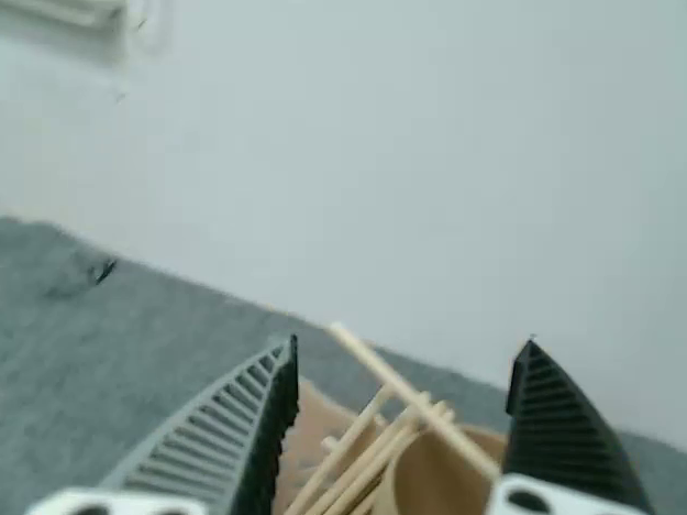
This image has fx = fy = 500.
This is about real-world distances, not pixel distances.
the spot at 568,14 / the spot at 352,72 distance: 0.19 meters
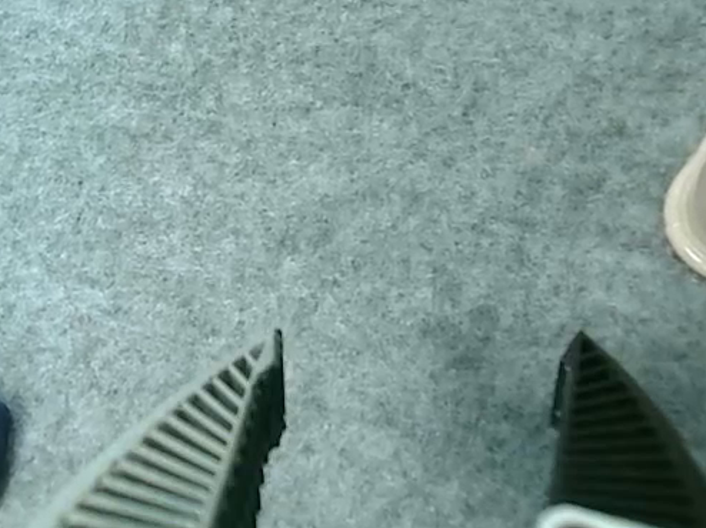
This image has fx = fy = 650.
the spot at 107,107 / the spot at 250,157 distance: 0.05 meters
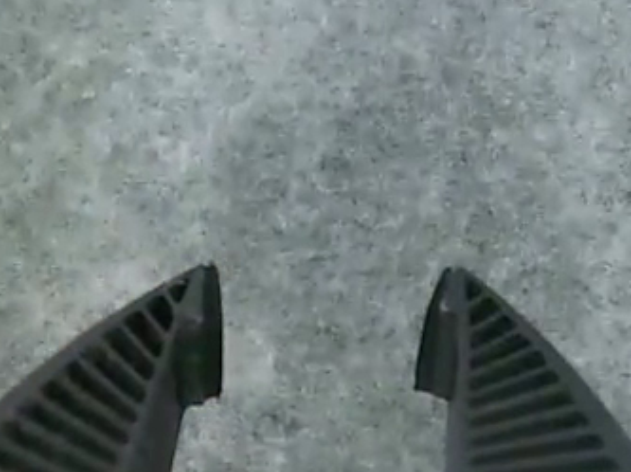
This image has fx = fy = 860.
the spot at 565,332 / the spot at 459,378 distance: 0.07 meters
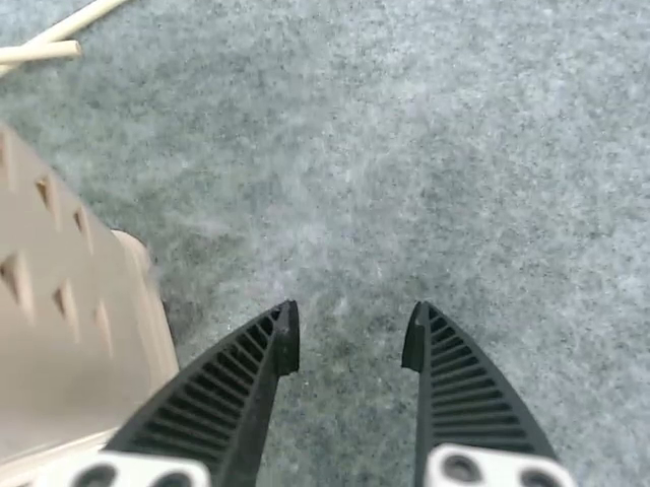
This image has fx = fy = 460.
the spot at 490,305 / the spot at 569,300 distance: 0.03 meters
